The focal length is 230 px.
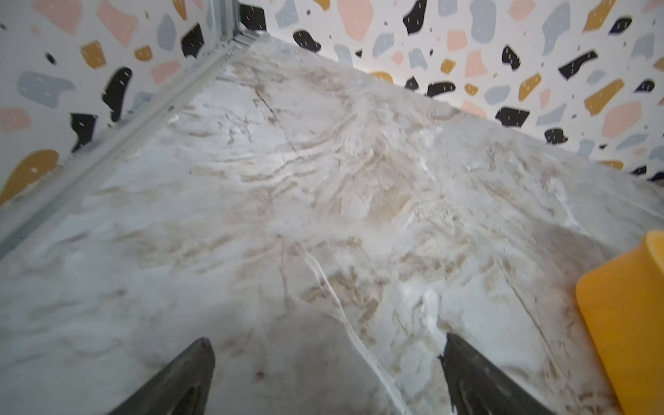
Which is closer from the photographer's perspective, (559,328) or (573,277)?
(559,328)

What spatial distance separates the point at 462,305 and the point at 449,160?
0.593ft

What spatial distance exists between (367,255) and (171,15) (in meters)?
0.36

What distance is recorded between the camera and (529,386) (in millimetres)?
155

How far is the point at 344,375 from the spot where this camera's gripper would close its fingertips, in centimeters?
5.1

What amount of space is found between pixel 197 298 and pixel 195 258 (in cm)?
2.5

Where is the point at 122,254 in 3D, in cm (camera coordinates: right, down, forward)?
(-12.2, 2.1, 13.8)

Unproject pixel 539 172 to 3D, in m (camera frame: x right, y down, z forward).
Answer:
(0.306, -0.060, 0.337)

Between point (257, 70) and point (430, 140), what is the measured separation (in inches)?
9.51

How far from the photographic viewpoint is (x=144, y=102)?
0.28 meters

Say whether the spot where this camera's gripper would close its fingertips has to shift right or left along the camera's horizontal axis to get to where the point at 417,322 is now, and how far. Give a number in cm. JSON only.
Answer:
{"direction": "right", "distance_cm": 6.1}

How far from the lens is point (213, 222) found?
0.16 m

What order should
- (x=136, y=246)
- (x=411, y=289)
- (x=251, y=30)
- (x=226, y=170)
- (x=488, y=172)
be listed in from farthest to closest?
1. (x=251, y=30)
2. (x=488, y=172)
3. (x=226, y=170)
4. (x=411, y=289)
5. (x=136, y=246)

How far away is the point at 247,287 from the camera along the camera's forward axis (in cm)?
14.6

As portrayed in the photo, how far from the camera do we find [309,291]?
0.505ft

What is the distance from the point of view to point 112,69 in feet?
0.77

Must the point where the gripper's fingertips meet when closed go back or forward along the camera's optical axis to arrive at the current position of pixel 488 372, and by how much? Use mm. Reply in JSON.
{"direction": "back", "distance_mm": 24}

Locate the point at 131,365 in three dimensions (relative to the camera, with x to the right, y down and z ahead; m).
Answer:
(-0.095, 0.067, 0.112)

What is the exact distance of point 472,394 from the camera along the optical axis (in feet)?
0.24

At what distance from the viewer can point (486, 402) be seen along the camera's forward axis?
68mm

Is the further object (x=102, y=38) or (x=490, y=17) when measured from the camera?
(x=490, y=17)

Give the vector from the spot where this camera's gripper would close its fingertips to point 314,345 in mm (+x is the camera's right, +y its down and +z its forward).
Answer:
(-8, 20, 41)

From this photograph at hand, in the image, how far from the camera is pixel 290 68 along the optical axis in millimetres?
325

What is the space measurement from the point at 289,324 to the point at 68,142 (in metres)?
0.26

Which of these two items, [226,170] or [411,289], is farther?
[226,170]

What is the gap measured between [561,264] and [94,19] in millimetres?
492

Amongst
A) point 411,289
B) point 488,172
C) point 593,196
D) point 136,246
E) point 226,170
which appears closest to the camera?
point 136,246
